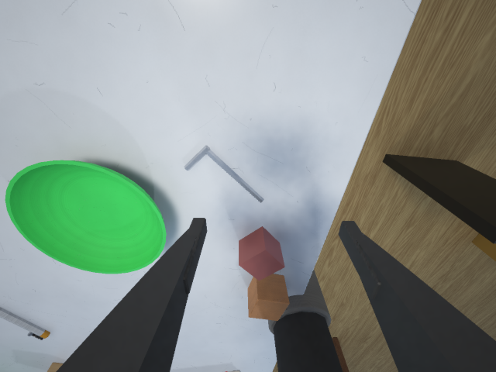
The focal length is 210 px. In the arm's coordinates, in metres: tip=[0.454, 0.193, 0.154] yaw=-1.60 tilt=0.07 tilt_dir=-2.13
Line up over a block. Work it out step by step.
Block: at (267, 297)
Where the gripper would land: (257, 147)
Error right in the picture: about 0.014 m
Error up in the picture: about -0.167 m
Picture right, in the arm's axes = (cos(yaw), sin(yaw)) = (cos(-1.60), sin(-1.60)) = (-0.029, -1.000)
Picture up, in the arm's axes = (-sin(yaw), cos(yaw)) = (1.000, -0.029)
Move = error right * picture right + error up * picture up = 0.014 * (-0.029, -1.000) + (-0.167) * (1.000, -0.029) = (-0.167, -0.009) m
New position = tip + move = (0.454, 0.193) + (-0.167, -0.009) = (0.287, 0.184) m
Distance to move = sqrt((-0.167)^2 + (-0.009)^2) = 0.167 m
Already lined up (within 0.02 m)? 0.167 >= 0.02, so no
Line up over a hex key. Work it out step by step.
Hex key: at (225, 167)
Where the gripper would land: (257, 147)
Error right in the picture: about -0.030 m
Error up in the picture: about -0.017 m
Picture right, in the arm's axes = (cos(yaw), sin(yaw)) = (cos(-1.60), sin(-1.60)) = (-0.029, -1.000)
Picture up, in the arm's axes = (-sin(yaw), cos(yaw)) = (1.000, -0.029)
Move = error right * picture right + error up * picture up = -0.030 * (-0.029, -1.000) + (-0.017) * (1.000, -0.029) = (-0.016, 0.030) m
New position = tip + move = (0.454, 0.193) + (-0.016, 0.030) = (0.438, 0.223) m
Distance to move = sqrt((-0.016)^2 + 0.030^2) = 0.034 m
Already lined up (within 0.02 m)? 0.034 >= 0.02, so no
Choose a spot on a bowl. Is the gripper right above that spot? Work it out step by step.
Bowl: at (86, 216)
Where the gripper would land: (257, 147)
Error right in the picture: about -0.169 m
Error up in the picture: about -0.070 m
Picture right, in the arm's axes = (cos(yaw), sin(yaw)) = (cos(-1.60), sin(-1.60)) = (-0.029, -1.000)
Picture up, in the arm's axes = (-sin(yaw), cos(yaw)) = (1.000, -0.029)
Move = error right * picture right + error up * picture up = -0.169 * (-0.029, -1.000) + (-0.070) * (1.000, -0.029) = (-0.065, 0.171) m
New position = tip + move = (0.454, 0.193) + (-0.065, 0.171) = (0.389, 0.364) m
Distance to move = sqrt((-0.065)^2 + 0.171^2) = 0.183 m
Lined up (within 0.02 m)? 0.183 >= 0.02, so no
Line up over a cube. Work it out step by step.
Cube: at (260, 254)
Where the gripper would land: (257, 147)
Error right in the picture: about 0.003 m
Error up in the picture: about -0.096 m
Picture right, in the arm's axes = (cos(yaw), sin(yaw)) = (cos(-1.60), sin(-1.60)) = (-0.029, -1.000)
Picture up, in the arm's axes = (-sin(yaw), cos(yaw)) = (1.000, -0.029)
Move = error right * picture right + error up * picture up = 0.003 * (-0.029, -1.000) + (-0.096) * (1.000, -0.029) = (-0.096, 0.000) m
New position = tip + move = (0.454, 0.193) + (-0.096, 0.000) = (0.358, 0.193) m
Distance to move = sqrt((-0.096)^2 + 0.000^2) = 0.096 m
Already lined up (within 0.02 m)? 0.096 >= 0.02, so no
